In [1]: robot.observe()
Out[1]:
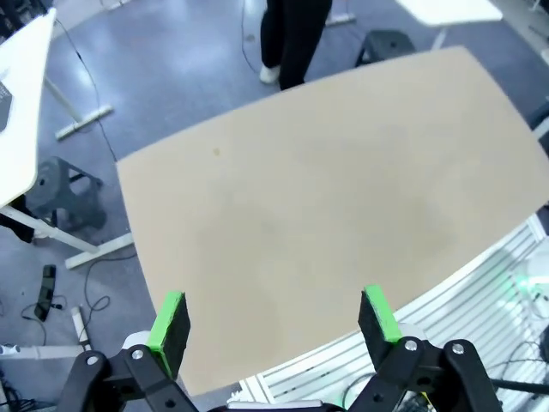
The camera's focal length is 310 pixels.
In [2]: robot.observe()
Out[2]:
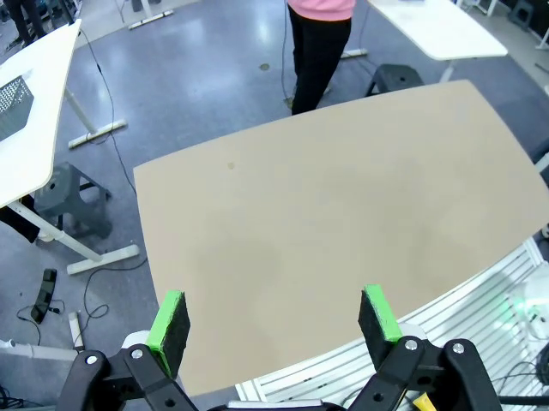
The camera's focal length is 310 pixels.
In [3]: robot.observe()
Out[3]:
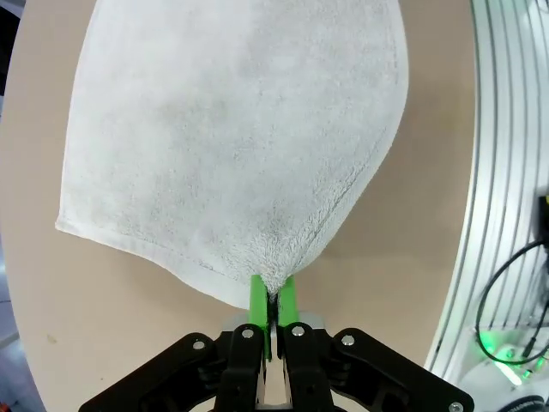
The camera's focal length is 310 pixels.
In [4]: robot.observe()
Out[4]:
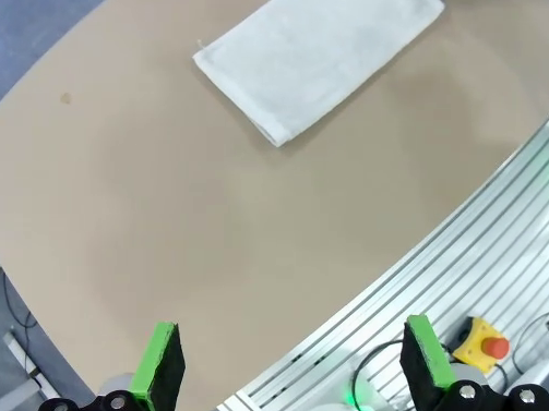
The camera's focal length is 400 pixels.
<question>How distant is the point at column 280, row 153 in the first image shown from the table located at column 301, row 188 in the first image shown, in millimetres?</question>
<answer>~103mm</answer>
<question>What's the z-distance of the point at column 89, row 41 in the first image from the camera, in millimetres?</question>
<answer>~2219mm</answer>
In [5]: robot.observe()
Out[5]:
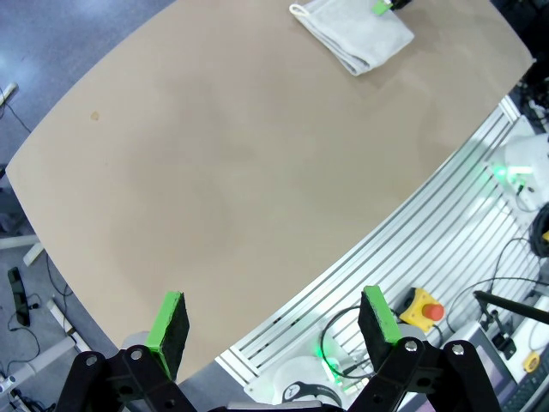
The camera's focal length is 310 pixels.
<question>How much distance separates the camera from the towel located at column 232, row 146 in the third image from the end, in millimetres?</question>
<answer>~232mm</answer>
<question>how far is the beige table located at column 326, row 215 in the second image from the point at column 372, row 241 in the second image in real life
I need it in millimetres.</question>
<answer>~125mm</answer>
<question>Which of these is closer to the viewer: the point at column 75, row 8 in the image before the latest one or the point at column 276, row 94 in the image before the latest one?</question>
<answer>the point at column 276, row 94 in the image before the latest one</answer>
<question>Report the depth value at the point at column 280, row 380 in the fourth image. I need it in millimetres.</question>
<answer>~651mm</answer>
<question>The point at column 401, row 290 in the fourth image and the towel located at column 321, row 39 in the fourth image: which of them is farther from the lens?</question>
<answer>the point at column 401, row 290 in the fourth image</answer>
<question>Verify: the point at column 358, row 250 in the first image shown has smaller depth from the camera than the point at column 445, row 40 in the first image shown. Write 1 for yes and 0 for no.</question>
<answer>1</answer>
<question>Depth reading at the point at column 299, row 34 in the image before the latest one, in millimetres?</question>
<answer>~532mm</answer>
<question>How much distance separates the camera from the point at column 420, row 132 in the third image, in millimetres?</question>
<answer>~247mm</answer>
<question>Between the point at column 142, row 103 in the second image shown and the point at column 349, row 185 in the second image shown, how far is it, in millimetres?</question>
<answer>~1934mm</answer>
